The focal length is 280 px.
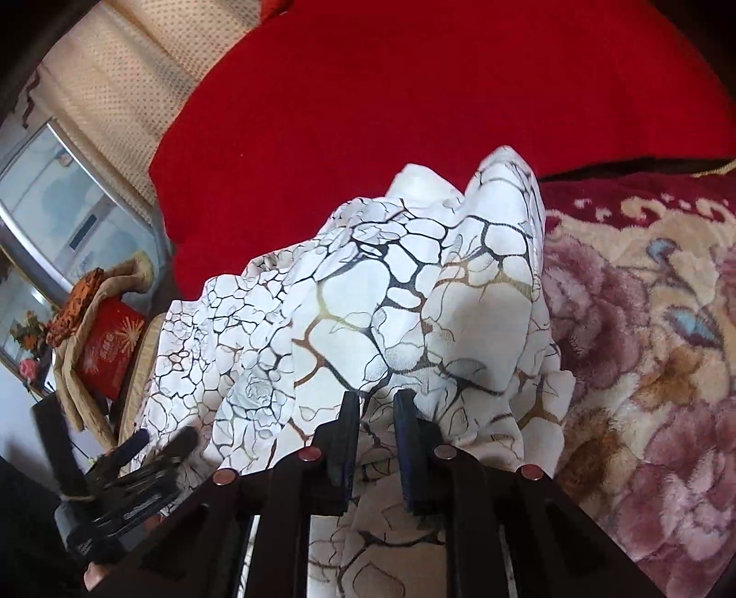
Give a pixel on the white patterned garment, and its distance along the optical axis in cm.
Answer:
(368, 299), 14.3 cm

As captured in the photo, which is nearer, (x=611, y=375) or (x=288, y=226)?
(x=611, y=375)

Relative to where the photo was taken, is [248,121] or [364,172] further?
[248,121]

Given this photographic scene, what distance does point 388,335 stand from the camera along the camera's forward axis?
0.13m

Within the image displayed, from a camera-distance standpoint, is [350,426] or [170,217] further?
[170,217]

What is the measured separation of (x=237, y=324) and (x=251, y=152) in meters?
0.37

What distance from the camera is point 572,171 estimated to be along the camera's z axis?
0.23 metres

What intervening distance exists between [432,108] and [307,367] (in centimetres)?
33.8

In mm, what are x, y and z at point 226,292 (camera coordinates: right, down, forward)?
(-171, -36, 298)

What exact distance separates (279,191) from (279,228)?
2.61 inches

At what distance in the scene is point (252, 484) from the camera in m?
0.07

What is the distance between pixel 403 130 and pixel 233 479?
0.39 meters

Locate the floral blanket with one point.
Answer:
(644,322)

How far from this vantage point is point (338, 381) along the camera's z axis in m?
0.14

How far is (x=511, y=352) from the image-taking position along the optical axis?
0.10 metres

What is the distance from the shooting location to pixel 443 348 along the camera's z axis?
0.11 m

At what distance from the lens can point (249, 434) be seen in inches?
6.64

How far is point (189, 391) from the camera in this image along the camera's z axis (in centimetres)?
28.0

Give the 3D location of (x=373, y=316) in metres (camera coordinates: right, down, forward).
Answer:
(0.000, -0.004, 0.140)
